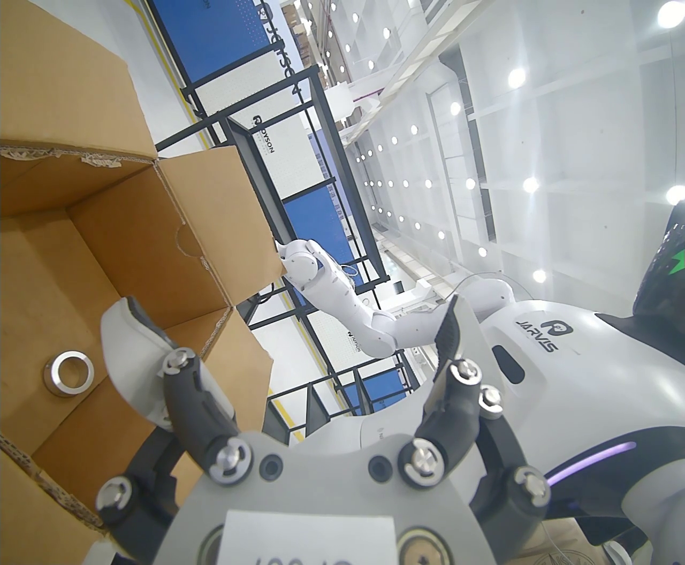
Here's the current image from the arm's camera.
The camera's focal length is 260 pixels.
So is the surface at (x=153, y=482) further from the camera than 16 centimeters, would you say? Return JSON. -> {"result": false}
